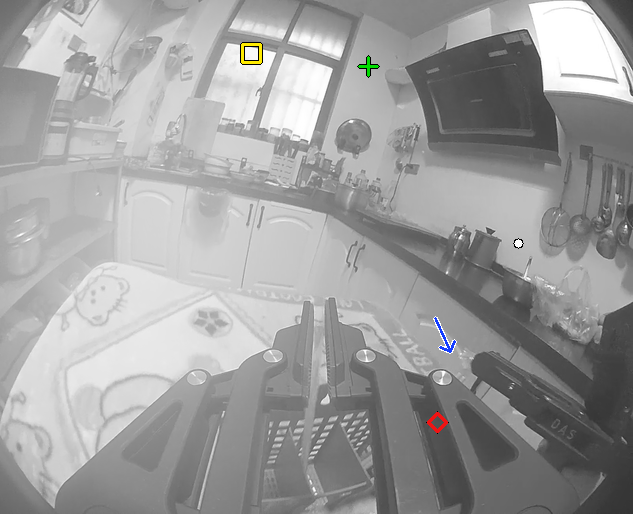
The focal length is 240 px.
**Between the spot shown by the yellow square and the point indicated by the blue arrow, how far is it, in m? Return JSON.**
{"answer_m": 2.37}

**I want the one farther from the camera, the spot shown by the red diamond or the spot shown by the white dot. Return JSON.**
{"answer": "spot shown by the white dot"}

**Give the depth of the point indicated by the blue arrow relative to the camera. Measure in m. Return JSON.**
{"answer_m": 0.53}

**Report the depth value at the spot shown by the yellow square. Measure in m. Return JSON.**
{"answer_m": 1.52}

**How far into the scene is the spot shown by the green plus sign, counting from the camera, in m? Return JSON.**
{"answer_m": 1.68}

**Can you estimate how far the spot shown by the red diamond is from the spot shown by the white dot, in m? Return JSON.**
{"answer_m": 1.16}

